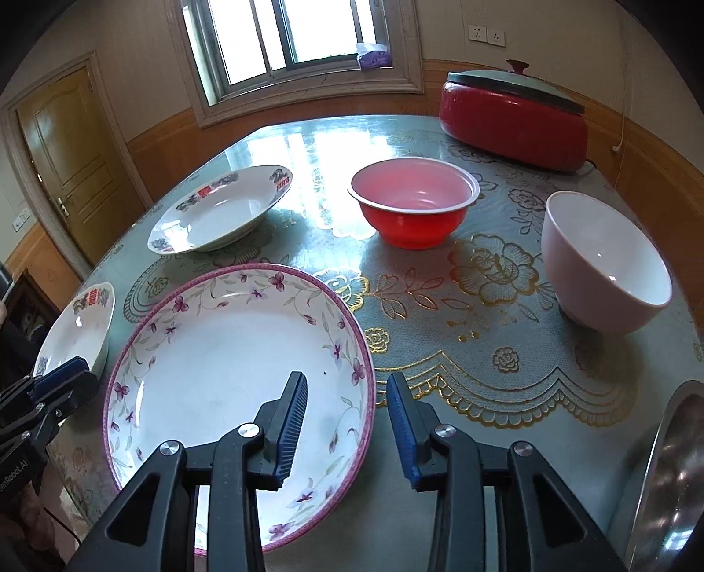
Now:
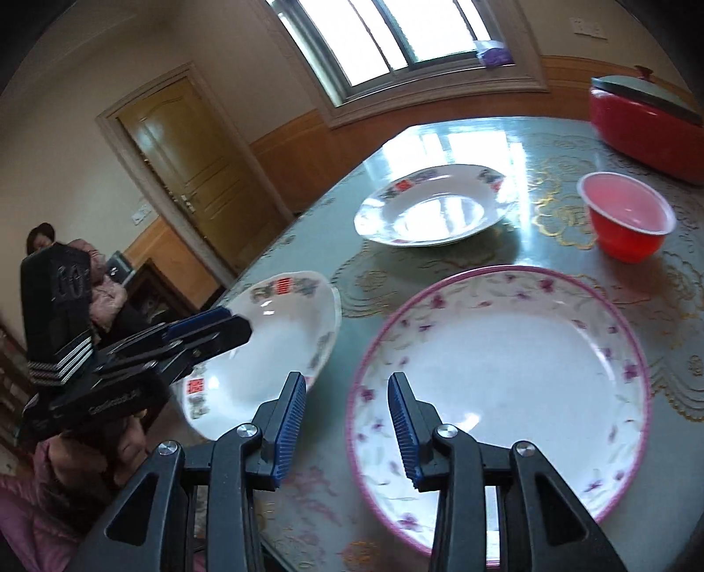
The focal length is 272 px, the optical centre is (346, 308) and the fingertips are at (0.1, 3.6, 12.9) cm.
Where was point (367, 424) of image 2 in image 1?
[120, 415]
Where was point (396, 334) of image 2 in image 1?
[146, 337]
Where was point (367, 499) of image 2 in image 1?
[113, 474]
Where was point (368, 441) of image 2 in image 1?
[119, 430]
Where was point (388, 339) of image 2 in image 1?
[139, 341]
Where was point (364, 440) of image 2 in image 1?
[116, 428]
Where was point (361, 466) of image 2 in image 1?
[112, 450]
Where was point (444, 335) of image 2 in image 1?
[185, 336]
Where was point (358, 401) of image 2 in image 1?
[113, 396]
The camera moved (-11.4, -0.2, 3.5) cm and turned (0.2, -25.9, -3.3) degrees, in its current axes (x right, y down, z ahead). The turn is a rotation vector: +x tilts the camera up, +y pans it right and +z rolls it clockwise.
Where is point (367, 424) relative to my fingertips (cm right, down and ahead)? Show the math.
In image 1: (120, 415)
Lens distortion: too large to triangulate
Depth by eye: about 17.1 cm
Right of the camera: about 1.4 cm
Down from the camera: about 7.8 cm
From the fingertips = (right, down, depth) - fingertips = (1.4, 7.8, 17.1) - (0.1, 3.6, 12.9) = (1.3, 4.2, 4.2) cm
If I closed now, would that point be between the fingertips? no
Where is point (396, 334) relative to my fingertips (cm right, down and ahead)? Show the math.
In image 1: (146, 337)
Lens distortion: too large to triangulate
Depth by eye: about 20.7 cm
Right of the camera: about 3.9 cm
Down from the camera: about 2.1 cm
From the fingertips = (right, down, depth) - fingertips = (3.9, 2.1, 20.7) - (0.1, 3.6, 12.9) = (3.8, -1.5, 7.8) cm
If I closed now, would that point be between the fingertips? no
